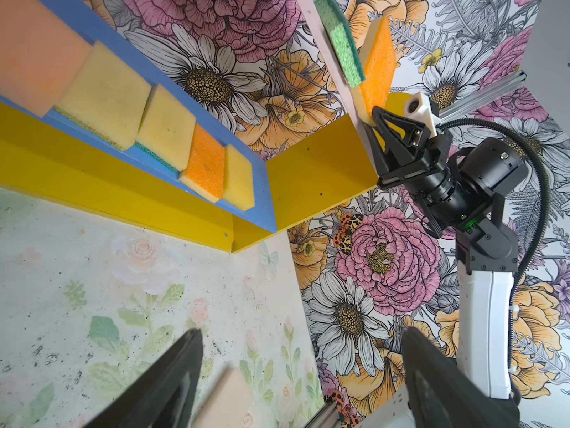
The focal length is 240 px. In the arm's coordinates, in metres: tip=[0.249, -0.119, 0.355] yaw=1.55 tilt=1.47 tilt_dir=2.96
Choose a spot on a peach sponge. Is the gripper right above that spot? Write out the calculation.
Peach sponge: pixel (225, 396)
Spot straight below the gripper: left of the image
Gap right in the image ≈ 0.283 m
Gap up in the image ≈ 0.104 m
Image right, in the arm's axes = (cos(yaw), sin(yaw)) = (cos(1.55), sin(1.55)) = (0.021, 1.000)
Image up, in the arm's axes = (-sin(yaw), cos(yaw)) = (-1.000, 0.021)
Move = gap right × image right + gap up × image up = 0.283 × (0.021, 1.000) + 0.104 × (-1.000, 0.021) = (-0.098, 0.285) m
Goal = tip + move = (0.249, -0.119) + (-0.098, 0.285) = (0.151, 0.166) m
Distance to move = √((-0.098)² + 0.285²) = 0.301 m
Lined up (within 0.02 m)? 0.301 ≥ 0.02, so no
